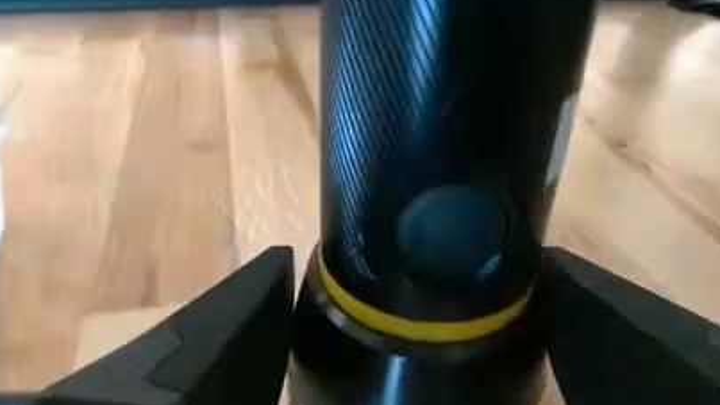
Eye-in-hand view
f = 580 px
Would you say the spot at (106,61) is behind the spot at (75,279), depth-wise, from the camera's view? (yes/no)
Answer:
Yes
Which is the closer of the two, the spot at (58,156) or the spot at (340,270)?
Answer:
The spot at (340,270)
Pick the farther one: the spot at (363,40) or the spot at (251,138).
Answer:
The spot at (251,138)
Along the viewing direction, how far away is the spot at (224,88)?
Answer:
Approx. 315 millimeters
